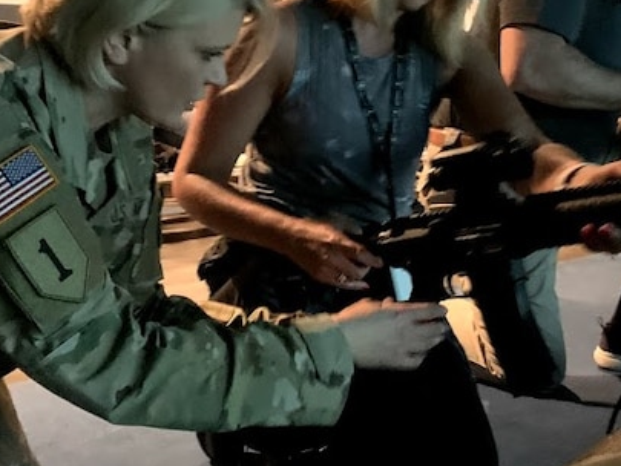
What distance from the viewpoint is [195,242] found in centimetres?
495

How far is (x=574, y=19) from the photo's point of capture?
74.5 inches

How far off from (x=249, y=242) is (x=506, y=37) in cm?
77

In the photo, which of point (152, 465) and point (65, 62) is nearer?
point (65, 62)

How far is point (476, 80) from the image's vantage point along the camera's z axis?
1.60m

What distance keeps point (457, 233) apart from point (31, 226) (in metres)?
0.54

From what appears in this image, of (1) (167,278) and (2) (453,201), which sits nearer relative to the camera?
(2) (453,201)

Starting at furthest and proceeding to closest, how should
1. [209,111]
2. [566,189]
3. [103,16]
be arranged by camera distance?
[209,111] > [566,189] > [103,16]

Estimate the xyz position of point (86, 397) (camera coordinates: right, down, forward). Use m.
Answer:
(-0.20, 0.15, 0.92)

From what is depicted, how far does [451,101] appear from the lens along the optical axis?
1666mm

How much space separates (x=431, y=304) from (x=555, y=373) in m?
1.14

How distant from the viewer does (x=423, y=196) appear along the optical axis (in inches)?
51.2

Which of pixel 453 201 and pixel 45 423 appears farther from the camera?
pixel 45 423

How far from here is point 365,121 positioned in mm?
1507

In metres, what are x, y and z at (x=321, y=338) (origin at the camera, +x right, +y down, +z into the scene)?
(0.01, 0.11, 1.02)

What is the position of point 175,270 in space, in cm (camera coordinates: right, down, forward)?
(-56, 15, 418)

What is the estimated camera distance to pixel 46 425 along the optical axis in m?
2.22

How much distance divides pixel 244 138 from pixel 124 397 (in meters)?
0.61

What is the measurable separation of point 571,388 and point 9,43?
1715 mm

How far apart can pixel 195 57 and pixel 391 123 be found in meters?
0.61

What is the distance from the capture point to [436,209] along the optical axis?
3.98 feet

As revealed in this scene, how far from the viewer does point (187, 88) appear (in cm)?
99

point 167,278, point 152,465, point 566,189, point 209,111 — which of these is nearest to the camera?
point 566,189
